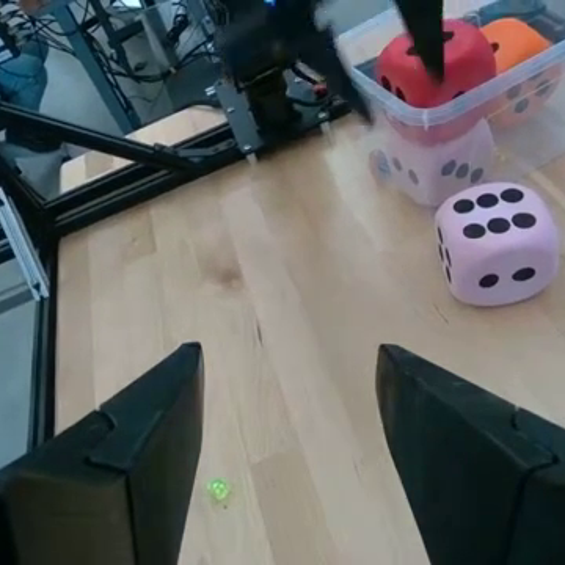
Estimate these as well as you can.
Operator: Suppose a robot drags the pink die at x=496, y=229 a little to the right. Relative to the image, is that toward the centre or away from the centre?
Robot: away from the centre
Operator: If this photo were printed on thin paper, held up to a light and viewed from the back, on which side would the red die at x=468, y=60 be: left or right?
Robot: left
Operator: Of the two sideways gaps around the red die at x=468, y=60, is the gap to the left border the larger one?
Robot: yes
